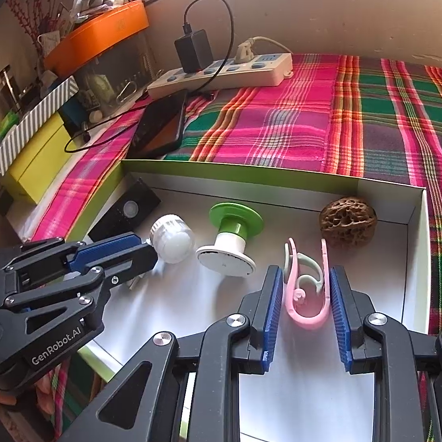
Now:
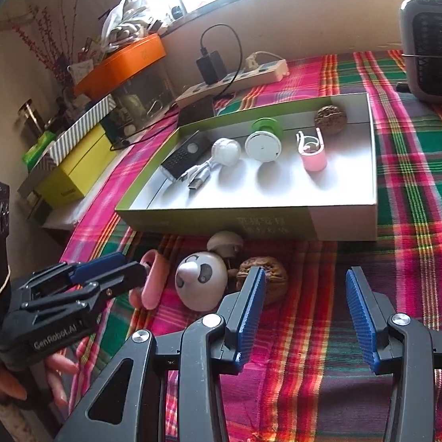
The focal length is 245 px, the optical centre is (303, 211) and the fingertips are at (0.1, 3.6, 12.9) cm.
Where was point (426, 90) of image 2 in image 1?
out of view
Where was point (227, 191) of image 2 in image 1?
[172, 309]
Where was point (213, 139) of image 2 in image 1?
[161, 195]
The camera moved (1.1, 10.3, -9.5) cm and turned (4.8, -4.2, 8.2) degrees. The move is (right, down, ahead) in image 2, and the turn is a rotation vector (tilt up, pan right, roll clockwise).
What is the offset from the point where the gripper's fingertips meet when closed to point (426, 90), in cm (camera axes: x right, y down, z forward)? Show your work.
Same point in image 1: out of view, so can't triangulate
Estimated depth: about 22.8 cm
Right of the camera: about 14.0 cm
Down from the camera: about -13.8 cm
Offset = (right, down, depth) - fingertips = (14.0, -13.8, 22.8) - (0.1, 3.6, 12.9) = (13.9, -17.4, 9.9) cm
Between the fingers? no
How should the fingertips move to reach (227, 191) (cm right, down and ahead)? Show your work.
Same point in image 1: (172, 309)
Lens distortion: too large to triangulate
Estimated depth: about 22.0 cm
Right of the camera: about -7.1 cm
Down from the camera: about -1.9 cm
Offset = (right, down, depth) - fingertips = (-7.1, -1.9, 22.0) - (0.1, 3.6, 12.9) = (-7.2, -5.5, 9.1) cm
Between the fingers? no
